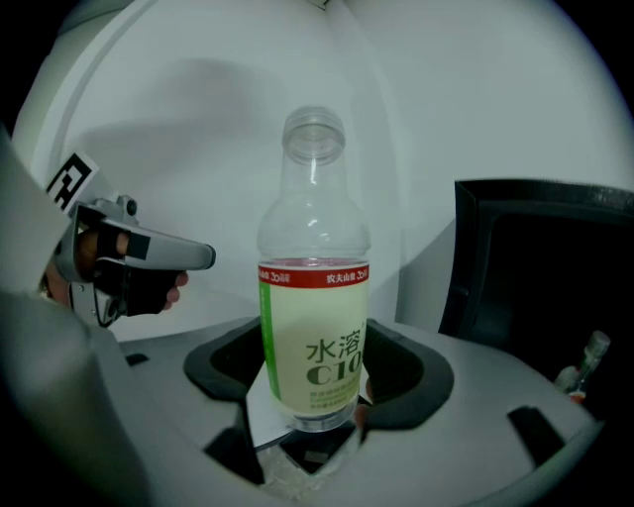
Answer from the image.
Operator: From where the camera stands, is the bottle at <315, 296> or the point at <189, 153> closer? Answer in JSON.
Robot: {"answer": "bottle at <315, 296>"}
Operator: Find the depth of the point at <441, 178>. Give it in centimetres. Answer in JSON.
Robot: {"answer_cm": 34.4}
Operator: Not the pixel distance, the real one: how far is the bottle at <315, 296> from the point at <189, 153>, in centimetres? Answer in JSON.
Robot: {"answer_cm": 39.5}
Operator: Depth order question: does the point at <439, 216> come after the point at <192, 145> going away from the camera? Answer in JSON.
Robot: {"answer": true}
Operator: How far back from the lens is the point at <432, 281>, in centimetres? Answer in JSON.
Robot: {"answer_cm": 41.6}
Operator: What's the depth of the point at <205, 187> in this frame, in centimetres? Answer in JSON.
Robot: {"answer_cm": 26.7}
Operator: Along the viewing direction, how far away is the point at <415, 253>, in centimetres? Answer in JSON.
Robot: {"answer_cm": 45.5}
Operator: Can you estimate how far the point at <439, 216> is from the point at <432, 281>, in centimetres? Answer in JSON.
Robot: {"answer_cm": 21.2}
